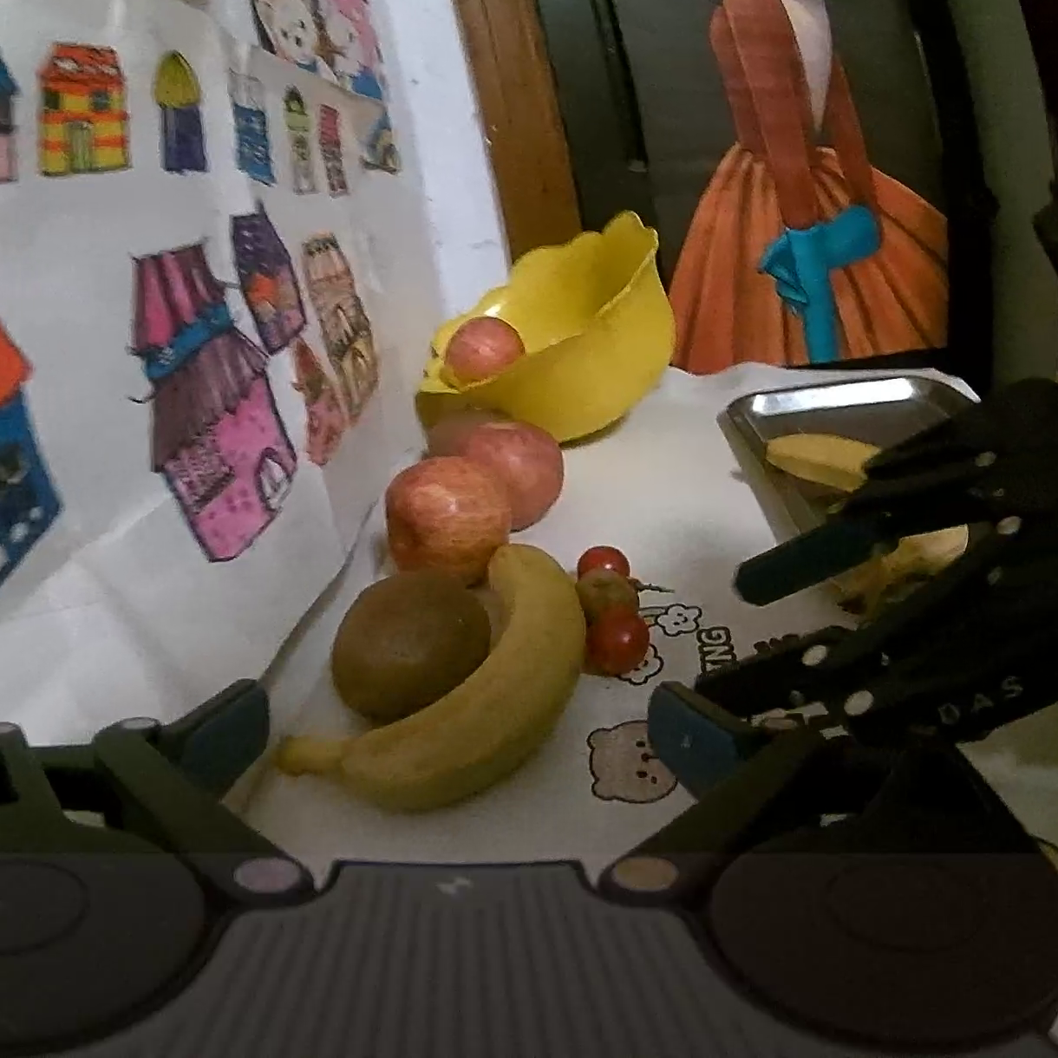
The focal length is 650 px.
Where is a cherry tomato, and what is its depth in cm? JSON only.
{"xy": [617, 641], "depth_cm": 23.7}
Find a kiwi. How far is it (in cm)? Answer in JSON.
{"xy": [414, 633], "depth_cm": 22.6}
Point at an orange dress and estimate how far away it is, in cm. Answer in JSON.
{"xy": [776, 179], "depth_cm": 74.8}
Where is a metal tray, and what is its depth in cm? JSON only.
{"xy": [882, 409], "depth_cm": 42.4}
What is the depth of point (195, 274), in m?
0.20
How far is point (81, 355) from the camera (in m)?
0.15
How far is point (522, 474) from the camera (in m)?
0.35
